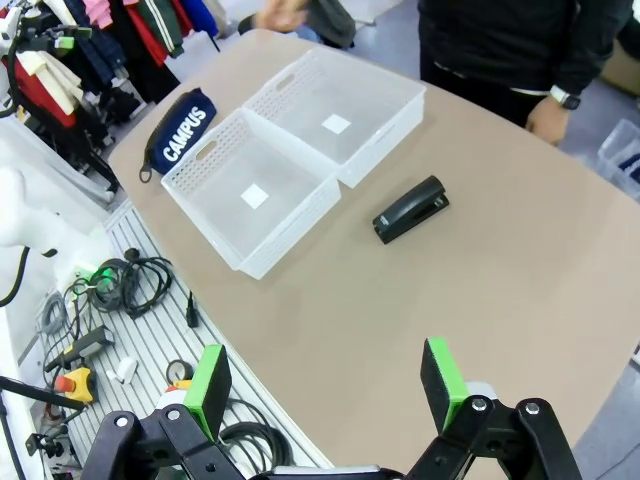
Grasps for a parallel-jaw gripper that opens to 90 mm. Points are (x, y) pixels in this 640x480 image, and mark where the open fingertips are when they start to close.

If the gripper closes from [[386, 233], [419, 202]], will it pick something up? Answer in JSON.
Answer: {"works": false, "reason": "too_narrow"}

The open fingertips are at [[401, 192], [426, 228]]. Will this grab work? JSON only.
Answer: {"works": true}

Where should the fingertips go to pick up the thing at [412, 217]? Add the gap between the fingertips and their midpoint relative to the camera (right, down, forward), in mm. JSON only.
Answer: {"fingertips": [[398, 194], [427, 226]], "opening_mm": 71, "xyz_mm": [134, -54, 520]}

